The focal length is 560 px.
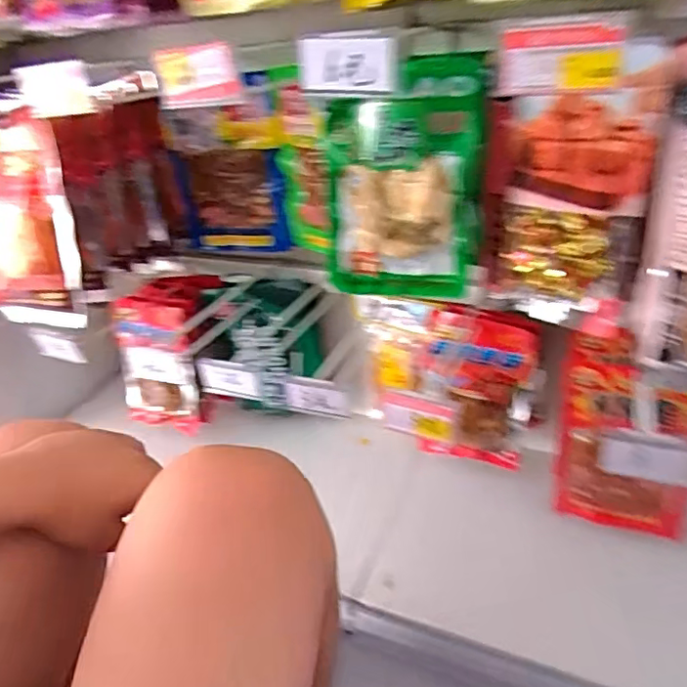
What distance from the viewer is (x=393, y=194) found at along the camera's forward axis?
532 millimetres

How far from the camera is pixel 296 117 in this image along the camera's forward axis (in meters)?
0.70

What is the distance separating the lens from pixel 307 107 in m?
0.66

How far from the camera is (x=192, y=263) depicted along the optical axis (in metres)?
0.96

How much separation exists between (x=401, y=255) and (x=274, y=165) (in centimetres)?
28.6

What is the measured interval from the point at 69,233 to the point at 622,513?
0.78 m

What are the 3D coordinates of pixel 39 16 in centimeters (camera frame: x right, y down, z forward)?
(-32.6, -35.1, 60.9)

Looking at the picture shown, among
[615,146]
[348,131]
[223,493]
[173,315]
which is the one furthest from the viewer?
[173,315]

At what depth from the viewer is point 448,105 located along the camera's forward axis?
0.48 meters

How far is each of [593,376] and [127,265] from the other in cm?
64.9

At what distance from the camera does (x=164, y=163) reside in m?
0.83

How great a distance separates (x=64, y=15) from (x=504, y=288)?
53.4 cm

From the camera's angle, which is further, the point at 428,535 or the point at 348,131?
the point at 428,535

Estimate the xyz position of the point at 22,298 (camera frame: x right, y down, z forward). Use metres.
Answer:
(-0.412, -0.058, 0.741)

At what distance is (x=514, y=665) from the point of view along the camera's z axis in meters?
0.66

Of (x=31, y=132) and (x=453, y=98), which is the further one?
(x=31, y=132)

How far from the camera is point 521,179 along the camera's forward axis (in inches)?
20.71

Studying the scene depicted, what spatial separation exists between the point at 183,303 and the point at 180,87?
49.4cm

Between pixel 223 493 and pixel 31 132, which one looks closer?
pixel 223 493

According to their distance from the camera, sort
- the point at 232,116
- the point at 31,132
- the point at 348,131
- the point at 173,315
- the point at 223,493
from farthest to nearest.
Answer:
the point at 173,315
the point at 232,116
the point at 31,132
the point at 348,131
the point at 223,493

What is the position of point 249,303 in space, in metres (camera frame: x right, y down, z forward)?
(-0.148, -0.064, 0.896)

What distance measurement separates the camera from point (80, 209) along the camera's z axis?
73.9cm

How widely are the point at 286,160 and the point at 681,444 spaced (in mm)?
561
